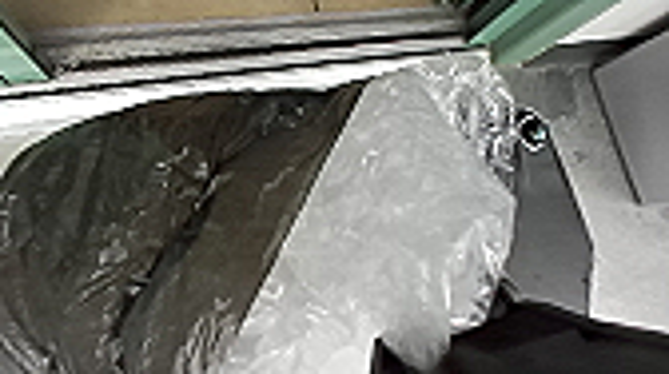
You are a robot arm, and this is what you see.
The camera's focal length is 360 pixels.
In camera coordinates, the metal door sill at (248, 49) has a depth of 0.755 metres.
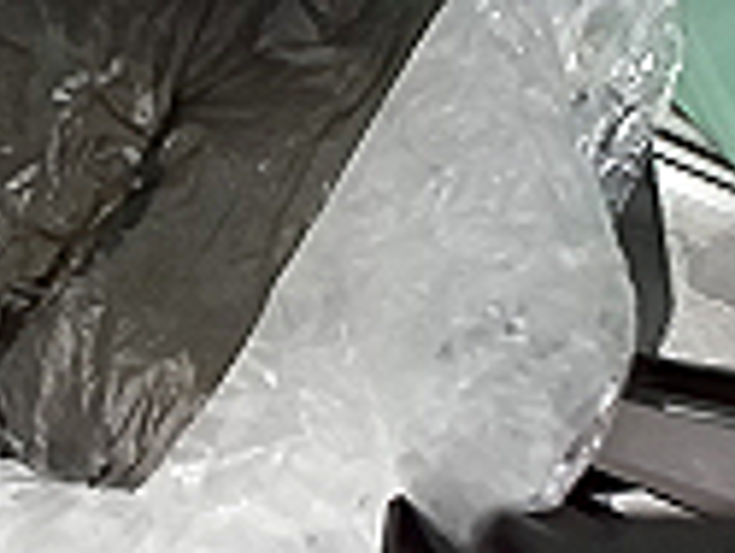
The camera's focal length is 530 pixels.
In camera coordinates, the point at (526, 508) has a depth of 0.098 metres.
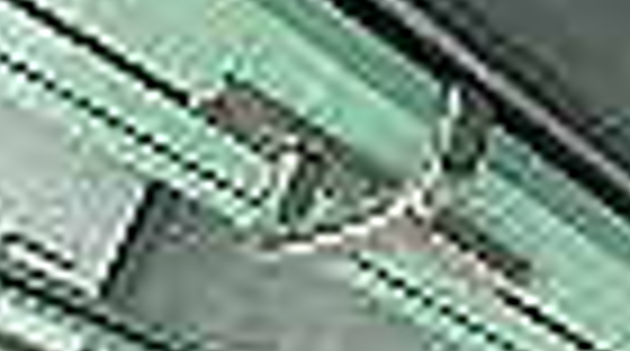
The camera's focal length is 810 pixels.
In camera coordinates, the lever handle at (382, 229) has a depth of 0.296 metres.
